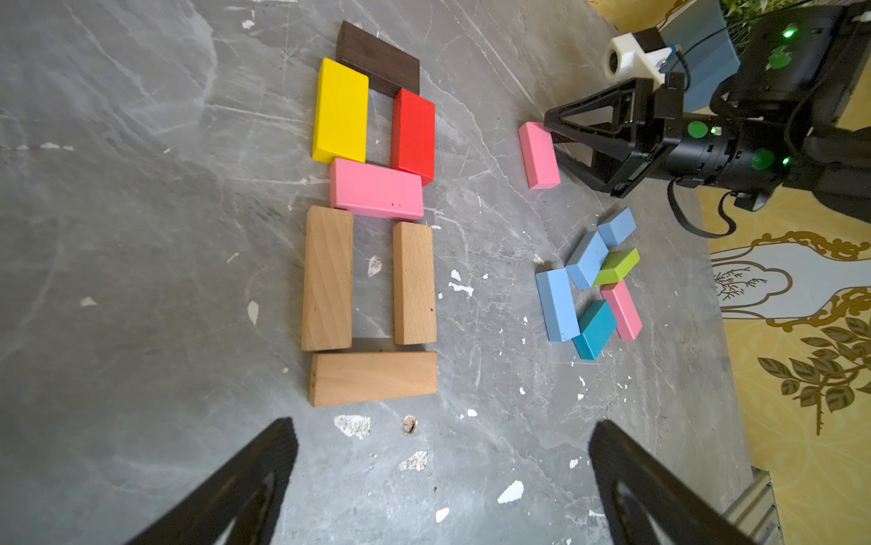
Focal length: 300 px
The green block at (621, 260) left of the gripper? True or false?
false
The pink bar at (376, 191) left of the gripper? True or false?
true
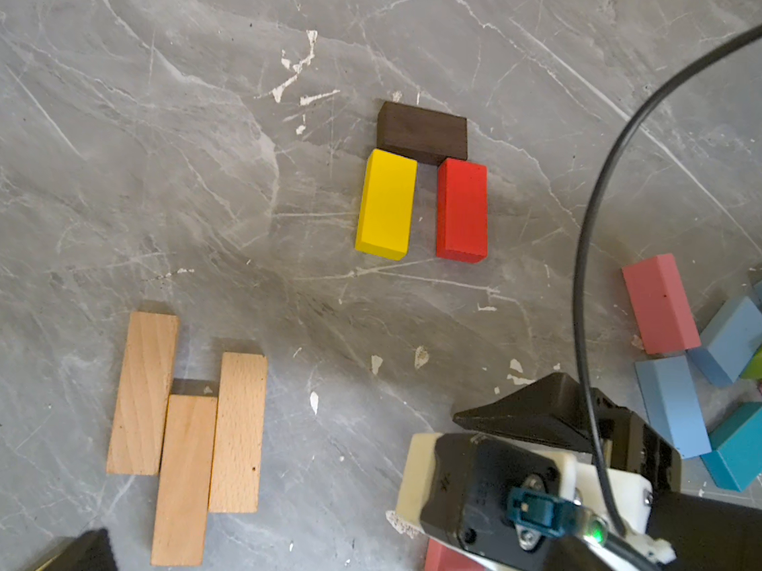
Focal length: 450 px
The yellow block at (391, 171) left of the gripper? True or false?
false
The red block at (462, 177) left of the gripper? True or false?
false
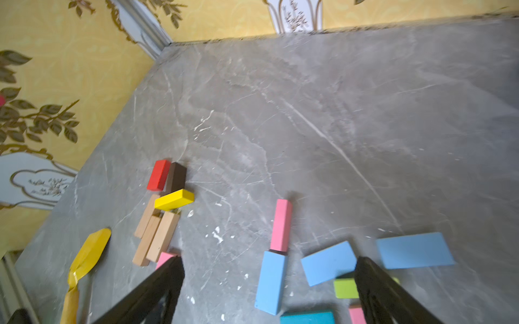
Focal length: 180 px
The pink block at (283, 207) left of the gripper? True or false?
false
The green block at (345, 286) left of the gripper? True or false?
false
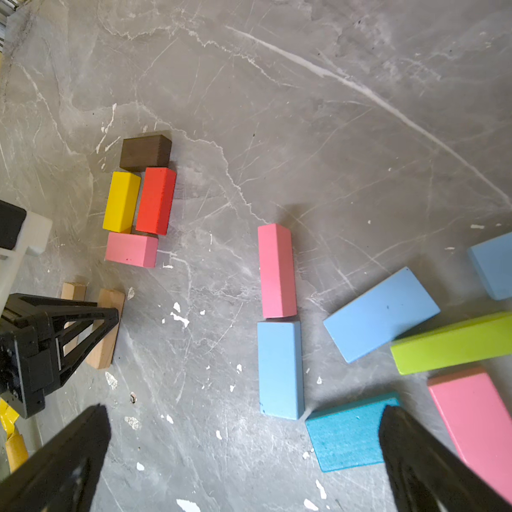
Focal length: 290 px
The short pink brick at (133, 249) left of the gripper? True or false?
true
The long pink brick at (278, 294) left of the gripper? True or false?
false
